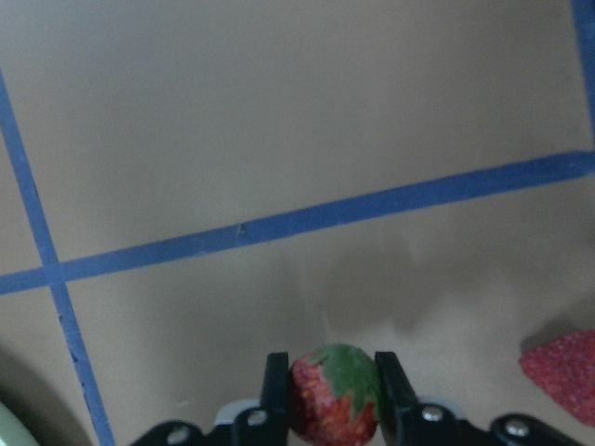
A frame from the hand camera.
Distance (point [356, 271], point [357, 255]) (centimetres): 0.7
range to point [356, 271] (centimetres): 17.5
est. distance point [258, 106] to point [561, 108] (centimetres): 11.1
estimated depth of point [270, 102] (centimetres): 17.3
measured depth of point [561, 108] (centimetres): 14.9
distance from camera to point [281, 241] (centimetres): 18.0
